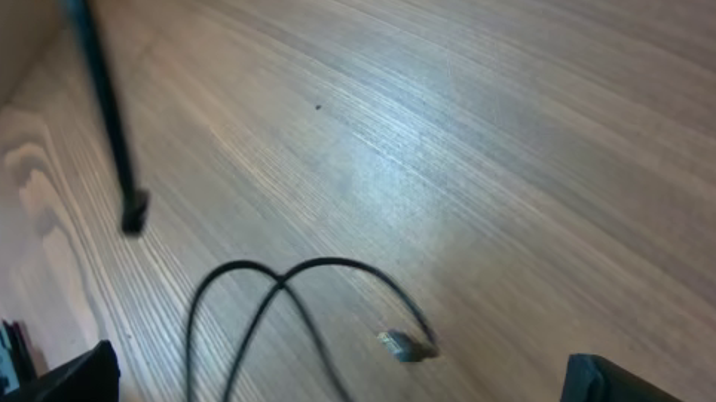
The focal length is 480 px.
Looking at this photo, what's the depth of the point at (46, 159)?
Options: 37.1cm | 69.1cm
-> 69.1cm
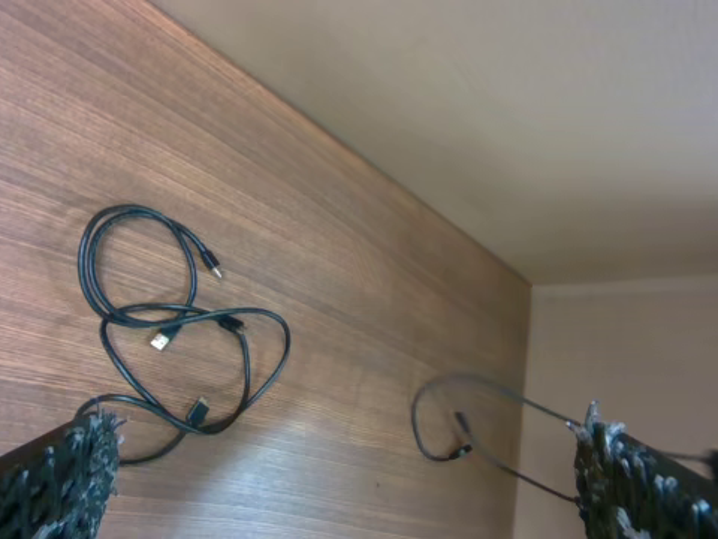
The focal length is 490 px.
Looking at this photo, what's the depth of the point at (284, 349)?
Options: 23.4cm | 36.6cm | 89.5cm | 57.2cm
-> 57.2cm
